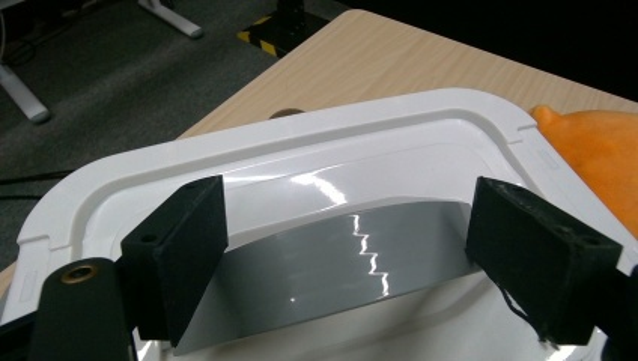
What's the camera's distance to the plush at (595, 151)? around 20.5 cm
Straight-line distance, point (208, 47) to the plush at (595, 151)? around 162.9 cm
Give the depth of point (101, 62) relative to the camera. around 149.1 cm
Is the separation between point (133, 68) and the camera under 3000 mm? yes
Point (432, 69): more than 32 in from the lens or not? no
